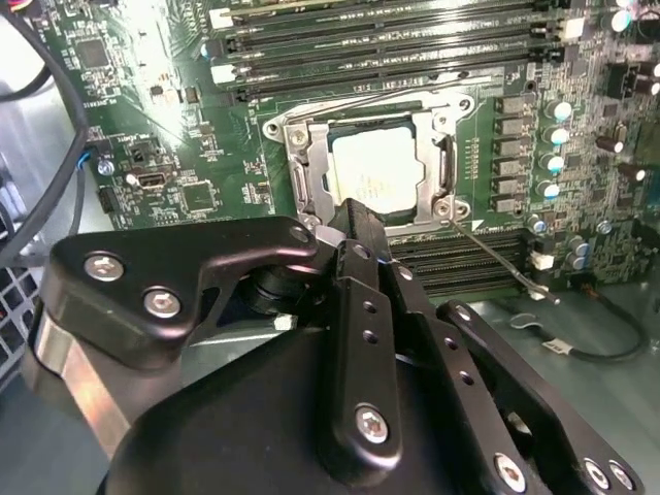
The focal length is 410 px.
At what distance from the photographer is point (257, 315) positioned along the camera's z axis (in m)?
0.107

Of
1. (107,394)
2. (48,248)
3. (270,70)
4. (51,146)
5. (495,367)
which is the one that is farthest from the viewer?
(48,248)

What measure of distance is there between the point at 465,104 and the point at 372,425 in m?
0.180

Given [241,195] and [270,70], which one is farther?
[241,195]

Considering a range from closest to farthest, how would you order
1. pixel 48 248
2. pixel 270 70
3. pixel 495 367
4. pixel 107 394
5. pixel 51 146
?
pixel 107 394
pixel 495 367
pixel 270 70
pixel 51 146
pixel 48 248

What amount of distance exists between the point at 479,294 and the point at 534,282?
34mm

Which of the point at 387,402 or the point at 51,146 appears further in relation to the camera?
the point at 51,146

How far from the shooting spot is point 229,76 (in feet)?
0.578

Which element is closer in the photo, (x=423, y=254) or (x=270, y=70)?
(x=270, y=70)

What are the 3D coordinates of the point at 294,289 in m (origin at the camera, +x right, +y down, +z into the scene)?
(-0.009, 0.012, 0.110)

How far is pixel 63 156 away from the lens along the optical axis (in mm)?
220

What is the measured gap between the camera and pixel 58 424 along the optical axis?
8.36 inches

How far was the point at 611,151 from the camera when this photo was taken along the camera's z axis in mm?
203

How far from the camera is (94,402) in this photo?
65mm

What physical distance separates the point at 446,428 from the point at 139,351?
0.182 feet

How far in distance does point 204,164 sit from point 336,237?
10.8 cm

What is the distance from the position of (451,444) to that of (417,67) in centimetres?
16.9

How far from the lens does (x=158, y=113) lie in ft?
0.652

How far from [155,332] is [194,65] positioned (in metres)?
0.162

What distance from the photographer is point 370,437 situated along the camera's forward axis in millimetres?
61

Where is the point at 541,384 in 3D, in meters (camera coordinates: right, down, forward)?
(0.053, 0.034, 0.100)

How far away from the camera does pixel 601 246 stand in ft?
0.788

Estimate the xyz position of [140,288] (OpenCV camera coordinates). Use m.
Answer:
(-0.032, 0.007, 0.070)
